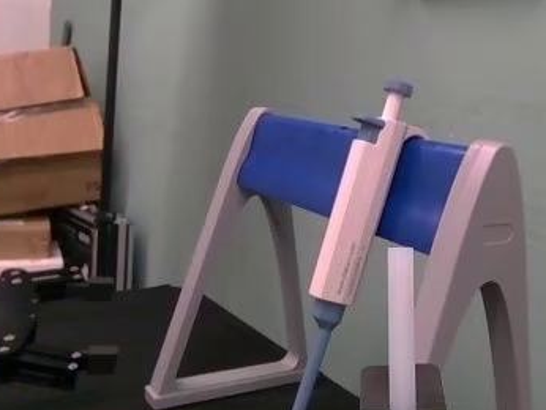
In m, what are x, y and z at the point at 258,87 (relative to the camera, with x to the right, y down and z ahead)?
(-0.029, -0.241, 1.271)

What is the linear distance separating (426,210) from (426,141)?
47 millimetres

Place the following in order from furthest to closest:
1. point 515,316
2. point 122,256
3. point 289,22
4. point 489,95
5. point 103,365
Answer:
point 122,256, point 289,22, point 489,95, point 103,365, point 515,316

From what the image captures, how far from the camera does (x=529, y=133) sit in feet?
2.418

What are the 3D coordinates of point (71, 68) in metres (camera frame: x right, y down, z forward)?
(-0.576, -0.399, 1.870)

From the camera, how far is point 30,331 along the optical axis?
44.5 centimetres

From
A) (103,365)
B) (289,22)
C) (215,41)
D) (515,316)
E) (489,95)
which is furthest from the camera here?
(215,41)

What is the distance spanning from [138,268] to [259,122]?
1359 mm

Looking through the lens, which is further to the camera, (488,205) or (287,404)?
(287,404)

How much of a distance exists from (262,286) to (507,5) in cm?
75.2

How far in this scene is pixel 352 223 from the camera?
0.382 metres

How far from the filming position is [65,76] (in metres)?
1.859

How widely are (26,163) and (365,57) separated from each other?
1192mm

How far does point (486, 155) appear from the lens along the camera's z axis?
1.083 feet

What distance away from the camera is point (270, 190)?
52.2 centimetres

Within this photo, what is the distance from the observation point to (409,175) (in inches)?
15.08

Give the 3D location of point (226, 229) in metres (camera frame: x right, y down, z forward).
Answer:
(-0.040, 0.021, 0.568)

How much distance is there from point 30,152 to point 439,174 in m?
1.622

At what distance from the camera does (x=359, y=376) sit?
3.348ft

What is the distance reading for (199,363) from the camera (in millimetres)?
682

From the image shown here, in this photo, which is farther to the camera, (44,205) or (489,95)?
(44,205)

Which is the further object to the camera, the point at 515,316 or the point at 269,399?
the point at 269,399

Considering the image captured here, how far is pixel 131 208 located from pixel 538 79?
53.85 inches
